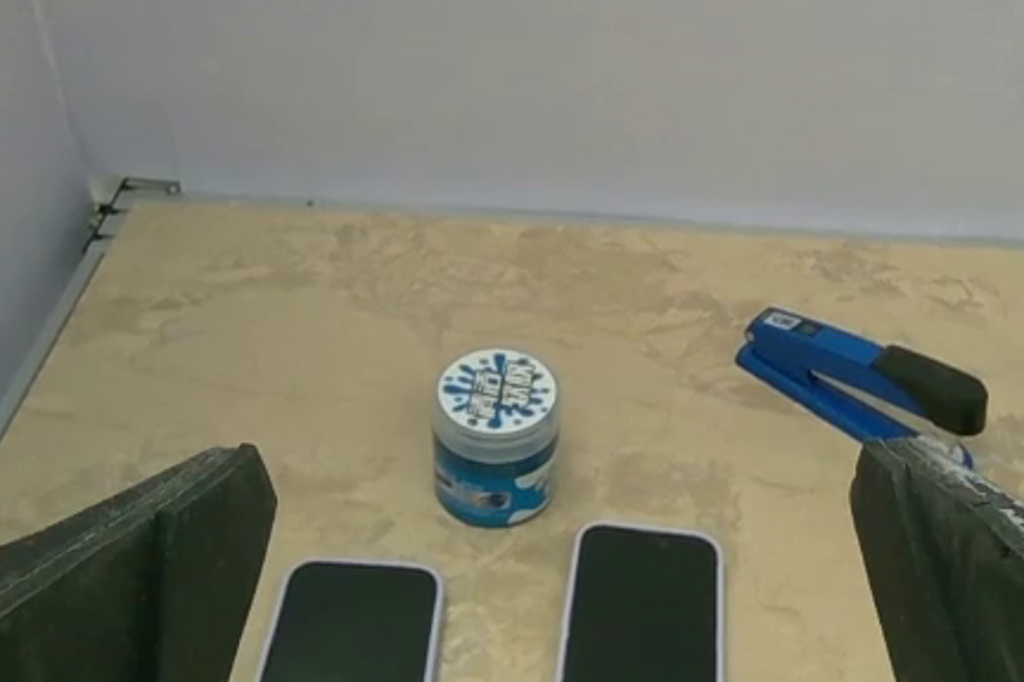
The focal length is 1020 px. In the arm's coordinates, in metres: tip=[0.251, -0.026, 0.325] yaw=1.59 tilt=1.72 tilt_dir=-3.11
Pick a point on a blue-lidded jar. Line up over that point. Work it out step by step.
Blue-lidded jar: pixel (498, 439)
Going straight down, the gripper lands: below the image
Offset right in the image ≈ -0.026 m
Offset up in the image ≈ 0.232 m
Image right, in the arm's axes = (cos(yaw), sin(yaw)) = (cos(1.59), sin(1.59)) = (-0.019, 1.000)
Image up, in the arm's axes = (-sin(yaw), cos(yaw)) = (-1.000, -0.019)
Move = offset right × image right + offset up × image up = -0.026 × (-0.019, 1.000) + 0.232 × (-1.000, -0.019) = (-0.232, -0.030) m
New position = tip + move = (0.251, -0.026) + (-0.232, -0.030) = (0.019, -0.056) m
Length of the move = √((-0.232)² + (-0.030)²) = 0.234 m
Lined up to begin with (within 0.02 m)? 0.234 ≥ 0.02, so no
